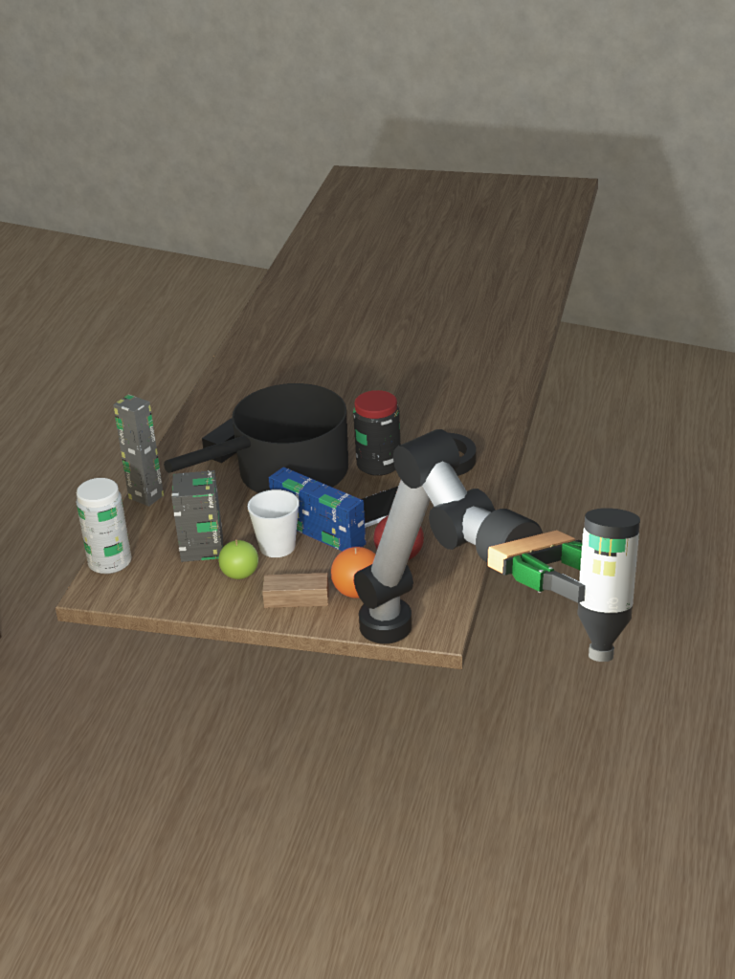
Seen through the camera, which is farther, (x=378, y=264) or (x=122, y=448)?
(x=378, y=264)

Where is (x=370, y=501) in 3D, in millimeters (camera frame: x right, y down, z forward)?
(6, 20, 2670)

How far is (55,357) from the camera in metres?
4.956

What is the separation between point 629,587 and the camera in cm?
184.7

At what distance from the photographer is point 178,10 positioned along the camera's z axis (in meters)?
4.993

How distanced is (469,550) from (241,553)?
37.3 centimetres

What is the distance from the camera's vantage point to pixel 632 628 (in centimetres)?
372.9

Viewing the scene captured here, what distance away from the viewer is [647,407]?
4538 millimetres

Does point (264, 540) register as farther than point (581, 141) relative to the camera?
No

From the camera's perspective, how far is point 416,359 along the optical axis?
10.092ft

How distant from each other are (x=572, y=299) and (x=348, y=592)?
269.0 cm

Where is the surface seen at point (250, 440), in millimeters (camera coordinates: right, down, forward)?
(-199, -84, 2659)

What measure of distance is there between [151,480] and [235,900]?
0.937m

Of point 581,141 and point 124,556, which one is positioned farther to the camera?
point 581,141

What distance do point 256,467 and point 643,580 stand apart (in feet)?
4.924

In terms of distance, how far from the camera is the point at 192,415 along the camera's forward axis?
2.945 meters

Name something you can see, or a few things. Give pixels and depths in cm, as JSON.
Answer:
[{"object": "jar", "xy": [376, 431], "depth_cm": 268.9}, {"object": "block", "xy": [296, 590], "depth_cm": 243.7}]

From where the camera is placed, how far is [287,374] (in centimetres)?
305.4
